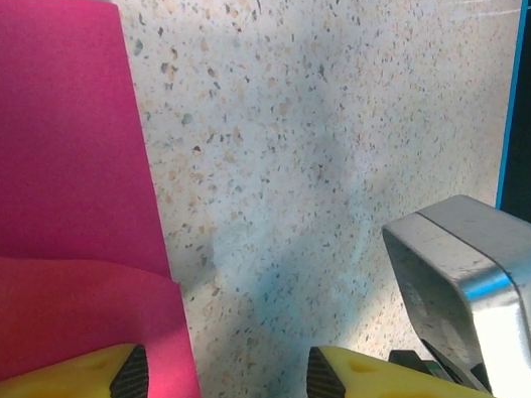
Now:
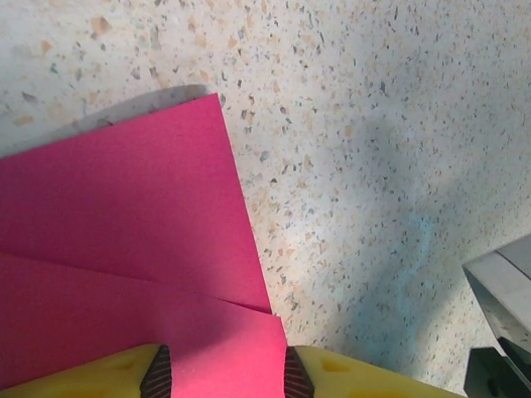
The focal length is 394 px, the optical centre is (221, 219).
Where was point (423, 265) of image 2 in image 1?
[356, 262]
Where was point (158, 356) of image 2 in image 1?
on the gripper
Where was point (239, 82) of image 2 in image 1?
[160, 30]
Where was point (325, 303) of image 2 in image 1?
[251, 292]
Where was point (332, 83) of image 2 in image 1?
[267, 54]
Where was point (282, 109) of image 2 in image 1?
[210, 71]
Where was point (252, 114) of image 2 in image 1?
[174, 69]
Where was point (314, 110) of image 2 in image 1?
[247, 79]
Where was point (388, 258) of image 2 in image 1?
[320, 250]
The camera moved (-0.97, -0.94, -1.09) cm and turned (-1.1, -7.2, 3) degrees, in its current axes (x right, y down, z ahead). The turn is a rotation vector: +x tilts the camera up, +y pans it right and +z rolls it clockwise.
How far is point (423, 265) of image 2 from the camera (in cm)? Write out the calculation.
In image 1: (356, 262)
Lens distortion: small
Corrected for the turn = (356, 262) rotated by (1.1, 7.2, -3) degrees = (416, 248)
Disparity in y = 248 − 265 = -17 px
Pixels from centre = 248 − 219 = 29 px
Depth = (focal length × move down − pixels from centre × move ahead) / disparity = (394 × (-0.94) − 29 × (-1.09)) / (-17) = (-370.36 − (-31.61)) / (-17) = -338.75 / (-17) = 19.9 cm
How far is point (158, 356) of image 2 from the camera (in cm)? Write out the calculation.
In image 1: it moves with the camera, so can't triangulate
Depth ≈ 8.3 cm
